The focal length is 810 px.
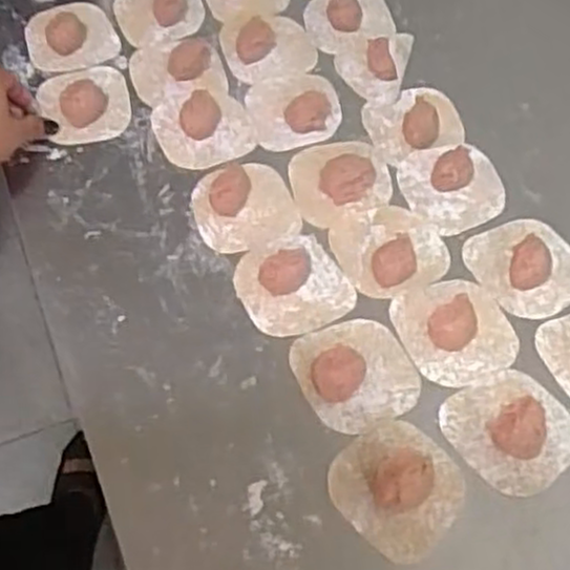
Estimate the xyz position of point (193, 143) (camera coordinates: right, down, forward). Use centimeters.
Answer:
(-7.6, -11.6, 65.6)

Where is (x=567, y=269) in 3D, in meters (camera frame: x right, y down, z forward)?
(0.204, -0.012, 0.614)

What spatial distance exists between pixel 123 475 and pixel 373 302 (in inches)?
8.45

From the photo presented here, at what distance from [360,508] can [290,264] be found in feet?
0.568

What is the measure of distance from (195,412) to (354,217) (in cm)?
19.8

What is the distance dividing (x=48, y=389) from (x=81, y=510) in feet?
0.906

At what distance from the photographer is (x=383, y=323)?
58.9 centimetres

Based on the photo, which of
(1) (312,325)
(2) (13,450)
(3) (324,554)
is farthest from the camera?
(2) (13,450)

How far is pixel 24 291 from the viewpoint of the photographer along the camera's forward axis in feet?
4.746

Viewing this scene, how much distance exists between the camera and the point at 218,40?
71.4 cm

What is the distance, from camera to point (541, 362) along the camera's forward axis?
582mm

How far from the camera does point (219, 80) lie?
683mm

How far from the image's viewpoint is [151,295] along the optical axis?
0.590 metres

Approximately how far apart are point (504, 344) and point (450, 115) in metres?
0.208

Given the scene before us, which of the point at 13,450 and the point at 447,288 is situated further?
the point at 13,450

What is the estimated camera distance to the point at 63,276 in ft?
1.950

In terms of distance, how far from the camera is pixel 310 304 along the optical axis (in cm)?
59.2

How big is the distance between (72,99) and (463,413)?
0.392 m

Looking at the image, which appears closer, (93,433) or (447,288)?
(93,433)

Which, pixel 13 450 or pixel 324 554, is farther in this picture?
pixel 13 450

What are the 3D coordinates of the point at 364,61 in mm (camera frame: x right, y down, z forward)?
(67, -193, 705)

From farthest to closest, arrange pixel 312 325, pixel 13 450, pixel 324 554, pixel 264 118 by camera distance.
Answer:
1. pixel 13 450
2. pixel 264 118
3. pixel 312 325
4. pixel 324 554

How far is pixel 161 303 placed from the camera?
0.587m
